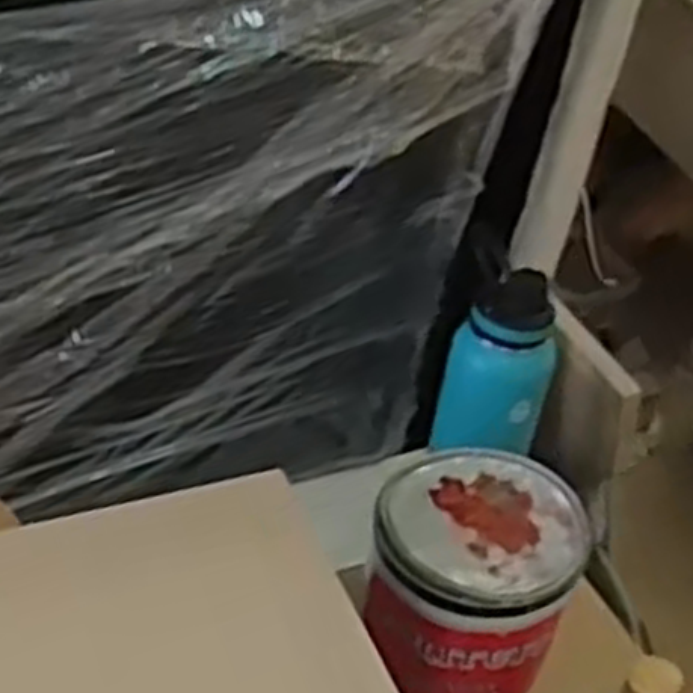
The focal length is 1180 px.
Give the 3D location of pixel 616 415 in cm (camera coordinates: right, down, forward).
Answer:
(26.5, 7.0, 117.7)

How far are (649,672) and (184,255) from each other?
18.47 inches

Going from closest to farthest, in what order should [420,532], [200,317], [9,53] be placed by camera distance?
[9,53], [420,532], [200,317]

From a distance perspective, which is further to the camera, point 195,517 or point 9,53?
point 195,517

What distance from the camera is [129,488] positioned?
1060 millimetres

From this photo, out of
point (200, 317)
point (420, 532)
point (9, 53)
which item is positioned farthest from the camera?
point (200, 317)

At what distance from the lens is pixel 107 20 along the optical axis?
0.79 metres

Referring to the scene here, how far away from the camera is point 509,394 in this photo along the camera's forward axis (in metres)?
1.02

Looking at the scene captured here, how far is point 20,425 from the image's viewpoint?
0.97 m

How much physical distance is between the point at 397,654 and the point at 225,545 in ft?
0.55

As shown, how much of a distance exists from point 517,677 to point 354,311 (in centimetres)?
35.9

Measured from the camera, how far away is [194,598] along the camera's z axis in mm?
948

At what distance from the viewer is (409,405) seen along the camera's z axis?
3.939ft

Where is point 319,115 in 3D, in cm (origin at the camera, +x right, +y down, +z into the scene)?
(-2.1, -17.1, 92.1)

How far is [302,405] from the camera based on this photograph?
3.684ft

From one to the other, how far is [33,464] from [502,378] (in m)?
0.41

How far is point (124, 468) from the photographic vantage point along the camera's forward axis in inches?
41.21

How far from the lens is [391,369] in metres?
1.13

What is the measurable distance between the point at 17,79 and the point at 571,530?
1.655 feet

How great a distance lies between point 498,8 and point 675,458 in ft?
5.40

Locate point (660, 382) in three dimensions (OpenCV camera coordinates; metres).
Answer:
(0.620, 0.077, 2.386)

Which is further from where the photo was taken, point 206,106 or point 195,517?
point 195,517

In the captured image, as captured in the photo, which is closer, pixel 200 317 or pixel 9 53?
pixel 9 53
